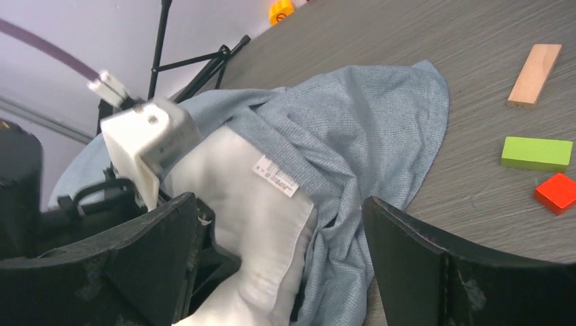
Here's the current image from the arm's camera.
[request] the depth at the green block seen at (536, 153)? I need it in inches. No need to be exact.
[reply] 11 inches
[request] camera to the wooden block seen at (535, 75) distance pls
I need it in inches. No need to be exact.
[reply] 12 inches
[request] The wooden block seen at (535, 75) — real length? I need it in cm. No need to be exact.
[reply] 8 centimeters
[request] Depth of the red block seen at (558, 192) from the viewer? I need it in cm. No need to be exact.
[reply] 26 centimeters
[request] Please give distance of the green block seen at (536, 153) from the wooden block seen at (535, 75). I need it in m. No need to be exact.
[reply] 0.10 meters
